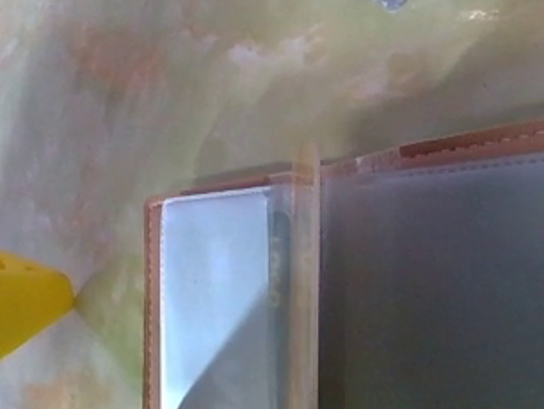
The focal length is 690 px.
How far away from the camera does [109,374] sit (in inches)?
9.27

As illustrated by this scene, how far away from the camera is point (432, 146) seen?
12.6 centimetres

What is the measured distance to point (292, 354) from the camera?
0.150m

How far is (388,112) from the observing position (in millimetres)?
139

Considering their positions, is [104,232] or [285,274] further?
[104,232]

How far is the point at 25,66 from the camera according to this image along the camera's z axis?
34.5 cm

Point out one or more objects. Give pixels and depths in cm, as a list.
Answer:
- thin gold-orange credit card (306,272): 14.8 cm

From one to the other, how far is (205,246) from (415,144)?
72 millimetres

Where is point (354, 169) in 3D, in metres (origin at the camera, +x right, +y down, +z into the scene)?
(0.017, -0.007, 0.143)

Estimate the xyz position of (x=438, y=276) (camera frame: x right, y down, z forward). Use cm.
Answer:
(2.9, 1.3, 12.1)

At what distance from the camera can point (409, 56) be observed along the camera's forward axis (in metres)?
0.136

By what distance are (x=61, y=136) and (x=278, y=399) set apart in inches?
7.18

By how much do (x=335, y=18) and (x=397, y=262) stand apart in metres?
0.060

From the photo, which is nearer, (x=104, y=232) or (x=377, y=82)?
(x=377, y=82)

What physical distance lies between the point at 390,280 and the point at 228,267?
2.10 inches

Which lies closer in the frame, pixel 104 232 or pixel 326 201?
pixel 326 201

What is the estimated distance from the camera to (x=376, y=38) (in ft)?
0.473

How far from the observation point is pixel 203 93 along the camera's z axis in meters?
0.201
